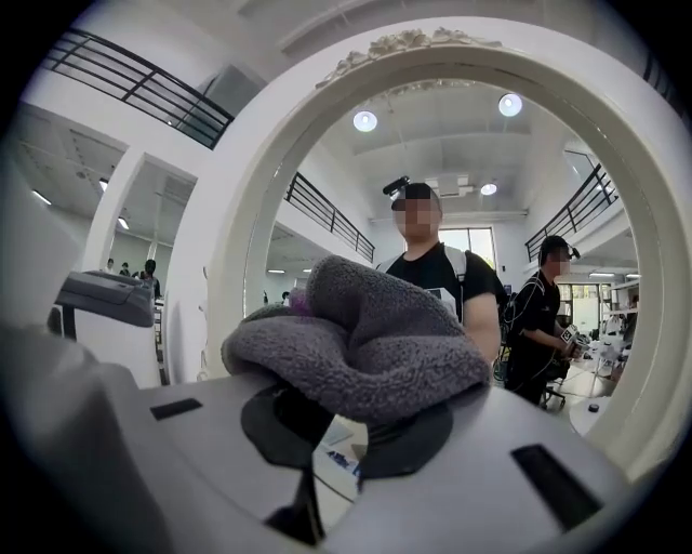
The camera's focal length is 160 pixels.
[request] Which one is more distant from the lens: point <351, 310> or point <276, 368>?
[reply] point <351, 310>
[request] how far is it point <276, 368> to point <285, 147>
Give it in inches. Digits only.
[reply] 12
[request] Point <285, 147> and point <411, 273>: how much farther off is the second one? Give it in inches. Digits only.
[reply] 12
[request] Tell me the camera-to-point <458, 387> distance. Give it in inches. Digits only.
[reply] 2
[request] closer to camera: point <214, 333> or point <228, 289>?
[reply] point <214, 333>
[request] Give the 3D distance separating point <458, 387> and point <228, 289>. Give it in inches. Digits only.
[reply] 9
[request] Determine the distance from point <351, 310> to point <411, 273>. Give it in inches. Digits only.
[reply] 18
